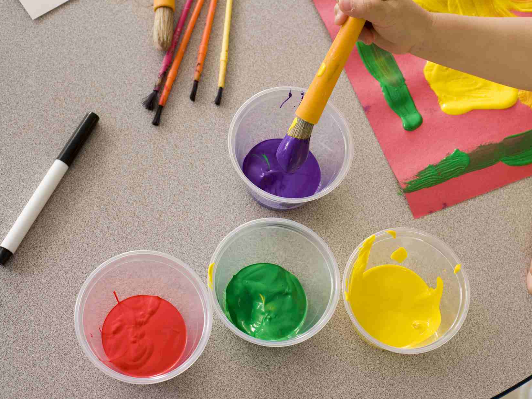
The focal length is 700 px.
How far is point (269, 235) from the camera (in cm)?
54.4
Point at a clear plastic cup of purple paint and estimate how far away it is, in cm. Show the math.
Location: (275, 125)
Opposite edges: (234, 117), (349, 167)
Apparent span = √((349 - 234)² + (167 - 117)²) = 125 px
Real span ≈ 10.2 cm
Depth = focal length × real span / apparent span = 700 × 10.2 / 125 = 57.1 cm
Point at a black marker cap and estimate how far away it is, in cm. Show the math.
Location: (78, 139)
Opposite edges: (63, 161), (95, 113)
Apparent span = √((95 - 63)² + (161 - 113)²) = 58 px
Real span ≈ 4.4 cm
Depth = focal length × real span / apparent span = 700 × 4.4 / 58 = 53.1 cm
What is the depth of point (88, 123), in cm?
54.4
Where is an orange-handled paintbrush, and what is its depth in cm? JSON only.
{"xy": [185, 41], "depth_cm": 58.1}
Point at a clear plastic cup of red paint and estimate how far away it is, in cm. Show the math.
Location: (147, 283)
Opposite edges: (73, 310), (208, 302)
Apparent span = √((208 - 73)² + (310 - 302)²) = 135 px
Real span ≈ 10.0 cm
Depth = focal length × real span / apparent span = 700 × 10.0 / 135 = 51.9 cm
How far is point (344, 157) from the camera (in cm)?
56.6
